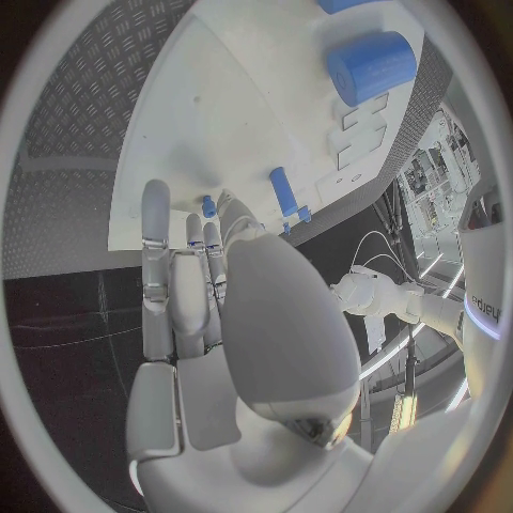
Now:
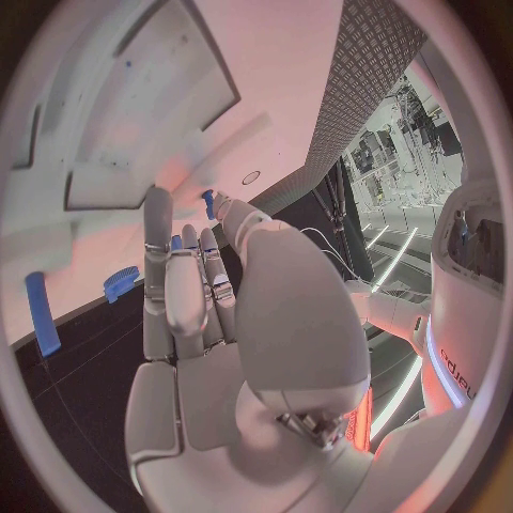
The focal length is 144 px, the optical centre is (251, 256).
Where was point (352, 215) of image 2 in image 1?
[406, 234]
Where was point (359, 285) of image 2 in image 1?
[413, 286]
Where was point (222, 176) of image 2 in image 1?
[348, 173]
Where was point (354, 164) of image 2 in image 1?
[407, 184]
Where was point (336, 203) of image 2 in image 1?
[393, 218]
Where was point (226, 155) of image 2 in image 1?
[355, 162]
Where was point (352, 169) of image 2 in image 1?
[405, 190]
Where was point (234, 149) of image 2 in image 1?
[359, 160]
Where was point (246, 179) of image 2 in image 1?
[352, 178]
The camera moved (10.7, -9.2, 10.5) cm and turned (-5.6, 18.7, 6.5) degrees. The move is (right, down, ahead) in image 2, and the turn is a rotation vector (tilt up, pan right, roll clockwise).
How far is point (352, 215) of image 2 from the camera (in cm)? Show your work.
Same point in image 1: (406, 234)
Lens distortion: too large to triangulate
Estimated depth ≈ 119.7 cm
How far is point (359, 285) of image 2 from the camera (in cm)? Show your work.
Same point in image 1: (413, 286)
Lens distortion: too large to triangulate
Estimated depth ≈ 39.8 cm
